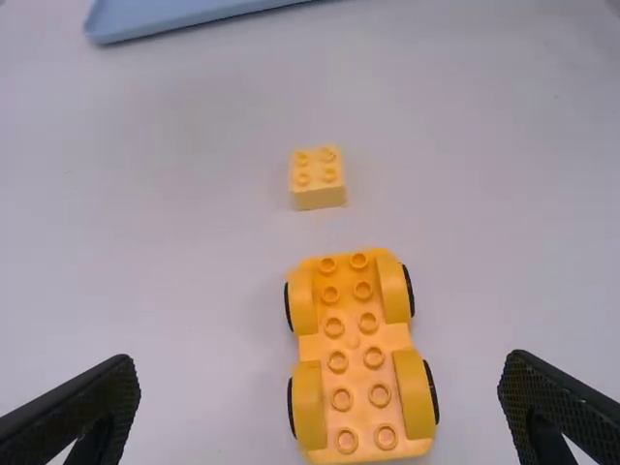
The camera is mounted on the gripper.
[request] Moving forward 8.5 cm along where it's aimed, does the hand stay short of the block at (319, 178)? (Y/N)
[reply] Y
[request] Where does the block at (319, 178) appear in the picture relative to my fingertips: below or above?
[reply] above
